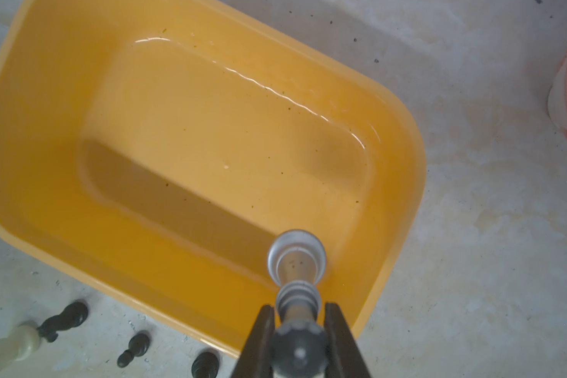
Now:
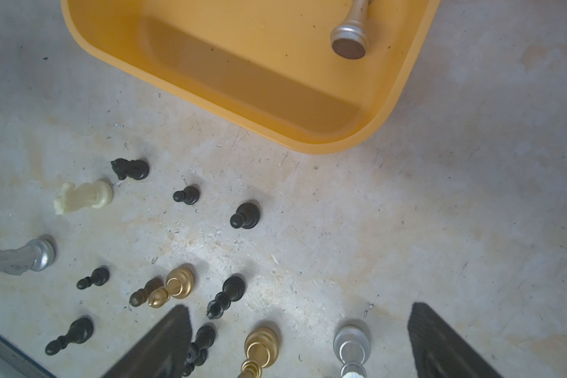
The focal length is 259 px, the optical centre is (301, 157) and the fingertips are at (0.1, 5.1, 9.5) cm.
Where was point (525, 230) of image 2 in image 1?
out of view
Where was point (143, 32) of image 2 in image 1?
[80, 159]
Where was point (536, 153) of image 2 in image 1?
[485, 310]
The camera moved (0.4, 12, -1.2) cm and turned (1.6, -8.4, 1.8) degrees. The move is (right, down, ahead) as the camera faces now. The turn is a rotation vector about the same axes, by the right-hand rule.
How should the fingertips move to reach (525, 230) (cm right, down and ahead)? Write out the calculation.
Match in image 1: out of view, so can't triangulate
Depth ~ 19.5 cm
Right of the camera ~ 17.0 cm
Down from the camera ~ 5.1 cm
From the fingertips = (right, down, depth) - fingertips = (17.0, 5.1, 19.5) - (0.1, 5.1, 9.5) = (16.9, 0.0, 10.0) cm
Is that point where the fingertips would close? no
